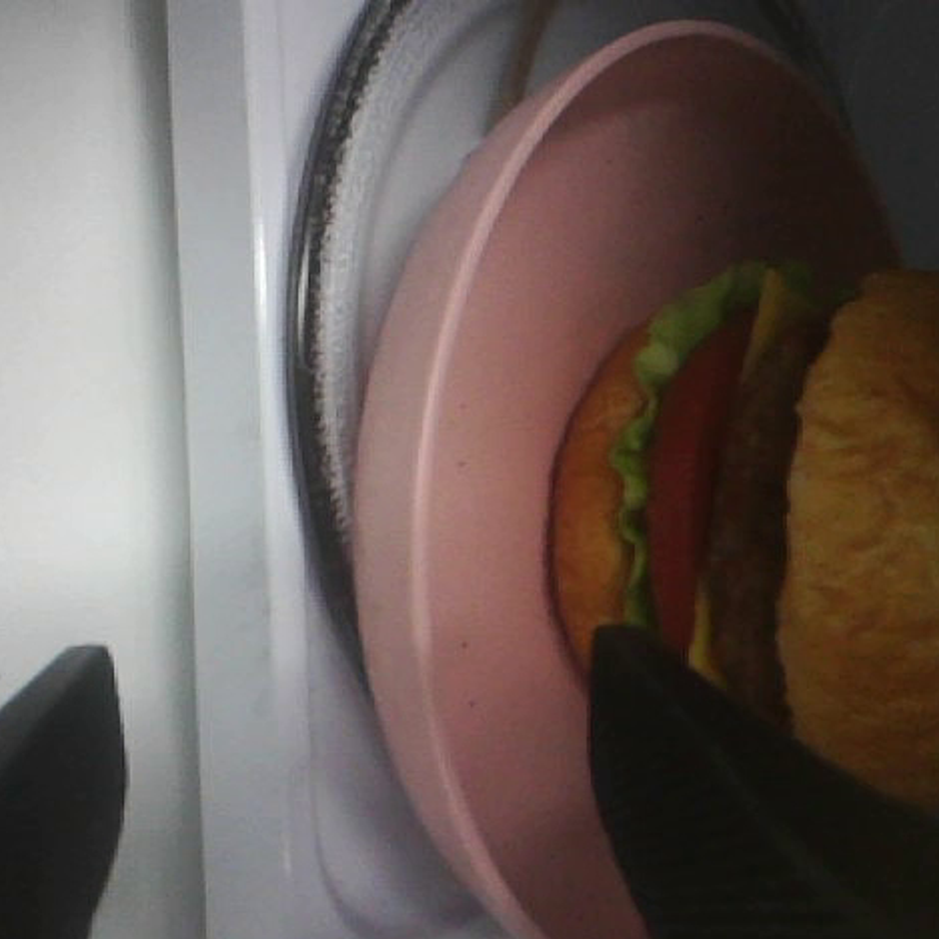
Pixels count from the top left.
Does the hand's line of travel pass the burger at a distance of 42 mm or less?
nope
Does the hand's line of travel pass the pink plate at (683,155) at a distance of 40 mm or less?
nope
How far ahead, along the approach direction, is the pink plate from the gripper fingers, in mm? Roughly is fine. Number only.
145
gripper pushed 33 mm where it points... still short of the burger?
yep
